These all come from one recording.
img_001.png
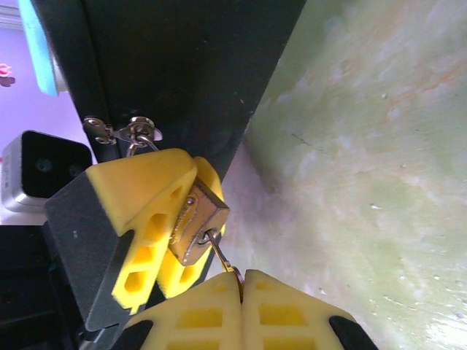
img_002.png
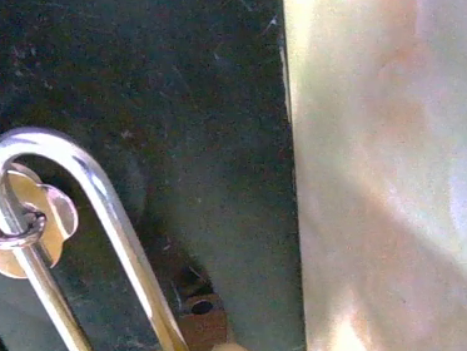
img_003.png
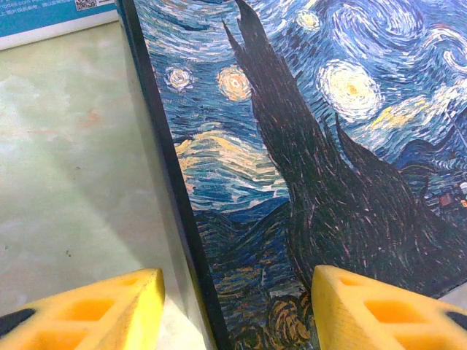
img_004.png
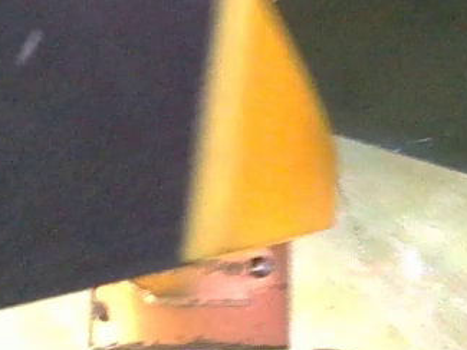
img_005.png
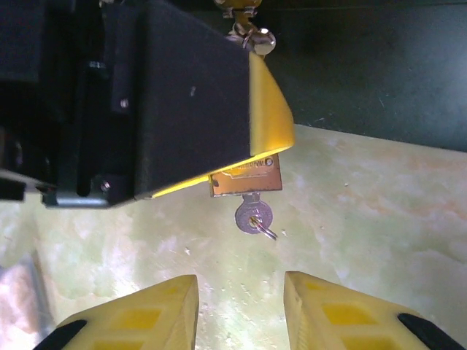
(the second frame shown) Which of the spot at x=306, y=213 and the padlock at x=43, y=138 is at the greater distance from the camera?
It would be the spot at x=306, y=213.
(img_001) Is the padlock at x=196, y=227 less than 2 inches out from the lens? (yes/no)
no
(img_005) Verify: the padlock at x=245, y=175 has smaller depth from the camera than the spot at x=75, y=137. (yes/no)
no
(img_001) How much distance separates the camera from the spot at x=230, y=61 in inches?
About 4.4 inches from the camera.
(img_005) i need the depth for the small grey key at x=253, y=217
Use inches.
4.7 inches from the camera.
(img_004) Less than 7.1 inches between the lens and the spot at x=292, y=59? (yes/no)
yes
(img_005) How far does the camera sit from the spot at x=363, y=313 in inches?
The depth is 2.7 inches.
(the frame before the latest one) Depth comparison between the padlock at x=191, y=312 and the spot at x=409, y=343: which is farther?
The spot at x=409, y=343 is further.
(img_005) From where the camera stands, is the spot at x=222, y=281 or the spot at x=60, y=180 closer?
The closer one is the spot at x=60, y=180.
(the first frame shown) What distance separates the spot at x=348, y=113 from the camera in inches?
6.3 inches, roughly.
